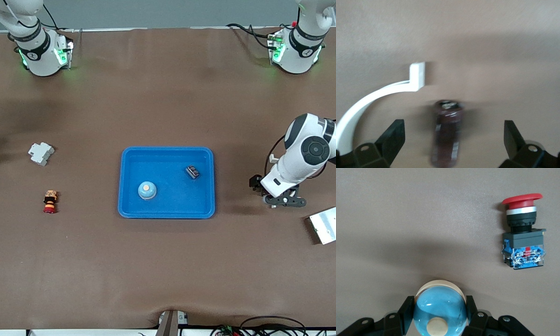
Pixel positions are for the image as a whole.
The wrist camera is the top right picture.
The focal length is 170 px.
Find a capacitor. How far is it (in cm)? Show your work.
Pixel: (448, 134)
Edges: (434, 133), (459, 135)
Apparent size = √((459 - 434)² + (135 - 133)²) = 25 px
Physical size ≈ 2.4 cm
Distance from the camera = focal length · physical size / apparent size = 170 · 2.4 / 25 = 16.3 cm
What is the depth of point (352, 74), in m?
0.17
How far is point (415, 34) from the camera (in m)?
0.17
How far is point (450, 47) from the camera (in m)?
0.17
